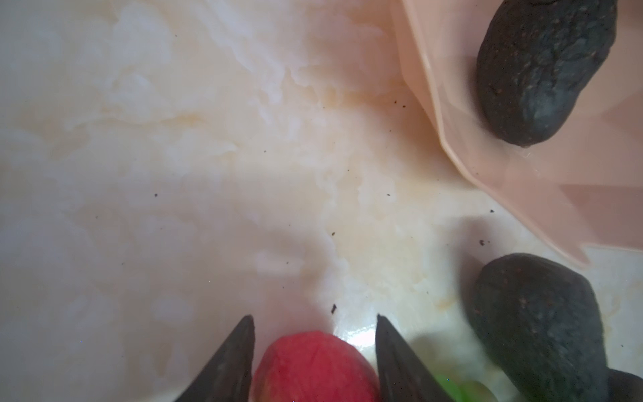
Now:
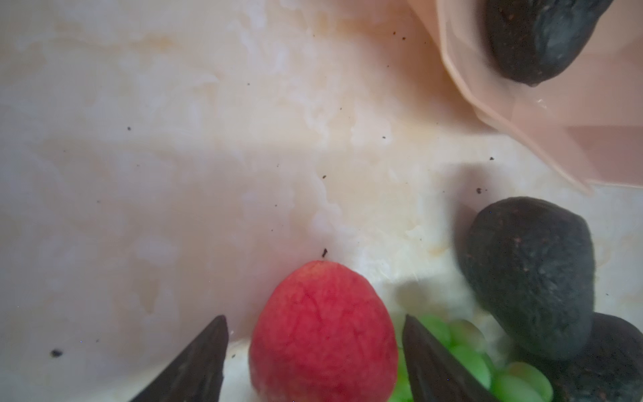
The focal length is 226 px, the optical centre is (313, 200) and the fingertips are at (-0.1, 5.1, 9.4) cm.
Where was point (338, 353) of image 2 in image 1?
out of view
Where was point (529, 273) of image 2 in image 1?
[538, 335]
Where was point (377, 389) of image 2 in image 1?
out of view
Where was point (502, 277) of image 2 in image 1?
[511, 336]
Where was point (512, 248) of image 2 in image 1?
[519, 309]
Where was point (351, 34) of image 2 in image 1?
[356, 104]
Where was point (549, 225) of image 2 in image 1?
[552, 287]
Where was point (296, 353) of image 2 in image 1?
out of view
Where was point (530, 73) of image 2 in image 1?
[521, 137]
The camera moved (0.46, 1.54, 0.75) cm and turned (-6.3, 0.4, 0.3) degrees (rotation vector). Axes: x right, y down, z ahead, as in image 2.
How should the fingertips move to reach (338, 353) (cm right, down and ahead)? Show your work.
In image 1: out of view, so can't triangulate
Estimated depth ≈ 7.8 cm
Right of the camera ≈ 0.9 cm
Down from the camera ≈ 5.0 cm
Offset = (right, down, depth) − fingertips = (0.9, 5.0, 7.8) − (-0.1, 5.1, 9.4) = (1.0, -0.1, -1.6) cm
Would the fingertips close on that exact spot? yes
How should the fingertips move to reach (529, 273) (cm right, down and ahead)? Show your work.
In image 1: (538, 335)
Lens distortion: small, but non-square pixels can throw off triangulation
Estimated depth ≈ 10.9 cm
Right of the camera ≈ 10.5 cm
Down from the camera ≈ 3.3 cm
Offset = (right, down, depth) − fingertips = (10.5, 3.3, 10.9) − (-0.1, 5.1, 9.4) = (10.6, -1.8, 1.5) cm
Would the fingertips close on that exact spot? no
